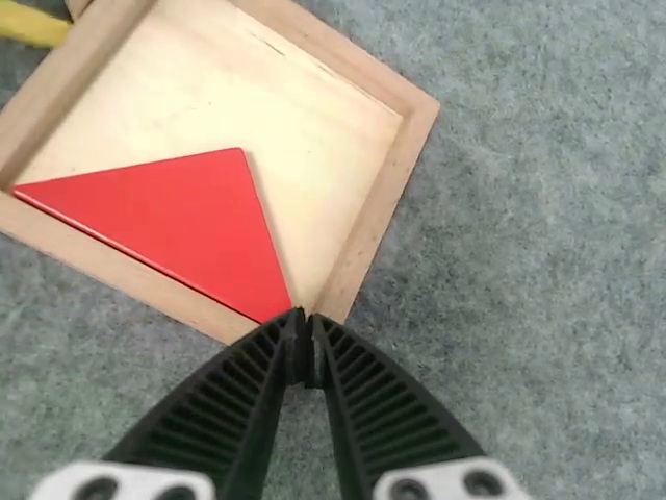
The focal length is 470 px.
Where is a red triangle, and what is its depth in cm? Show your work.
Location: (167, 224)
Endpoints: (144, 263), (201, 153)
Size in pixels = √((201 − 144)² + (263 − 153)²) = 124 px
Real size ≈ 4.1 cm
Depth = focal length × real size / size in pixels = 470 × 4.1 / 124 = 15.5 cm
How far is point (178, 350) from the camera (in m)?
0.149
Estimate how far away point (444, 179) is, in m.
0.195
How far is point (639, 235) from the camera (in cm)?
22.5
